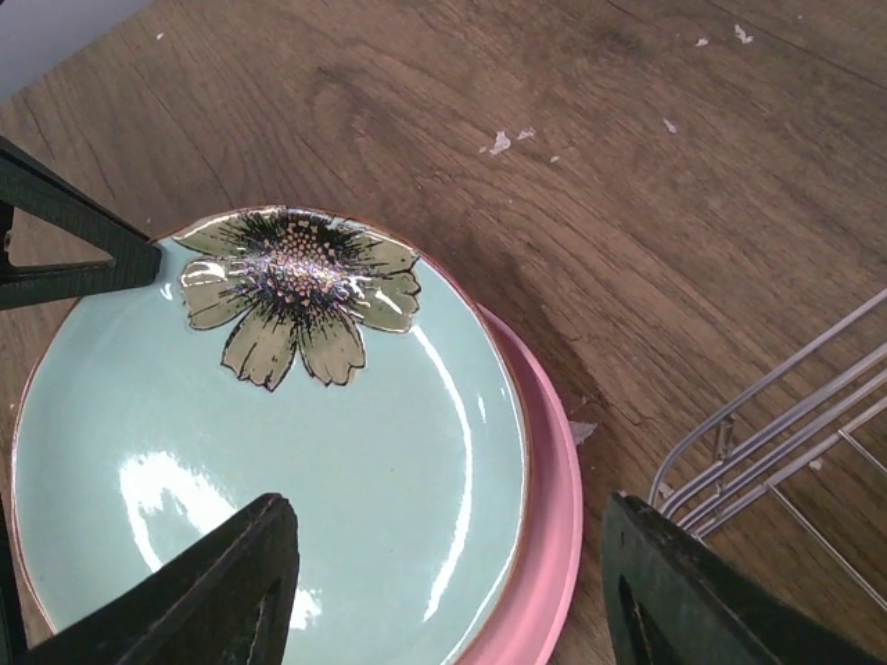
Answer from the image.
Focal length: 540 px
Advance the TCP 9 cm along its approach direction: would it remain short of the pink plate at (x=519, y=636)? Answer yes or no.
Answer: No
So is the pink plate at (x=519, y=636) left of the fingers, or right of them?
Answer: Right
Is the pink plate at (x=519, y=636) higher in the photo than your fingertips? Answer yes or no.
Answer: No
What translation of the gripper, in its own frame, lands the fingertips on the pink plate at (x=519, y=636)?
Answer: Right 2.4 cm; down 9.7 cm; forward 4.8 cm
